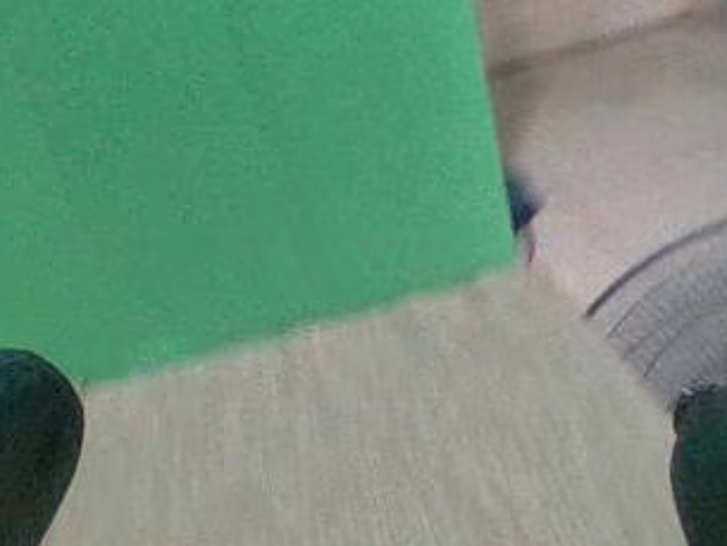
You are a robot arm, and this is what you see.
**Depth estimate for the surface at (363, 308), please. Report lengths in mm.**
Approximately 427 millimeters.

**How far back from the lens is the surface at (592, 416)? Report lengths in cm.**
Approximately 33.8 centimeters.

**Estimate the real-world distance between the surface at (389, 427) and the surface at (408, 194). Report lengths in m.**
Approximately 0.104 meters.

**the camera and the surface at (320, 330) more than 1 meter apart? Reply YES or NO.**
NO.

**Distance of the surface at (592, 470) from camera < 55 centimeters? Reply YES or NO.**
YES.

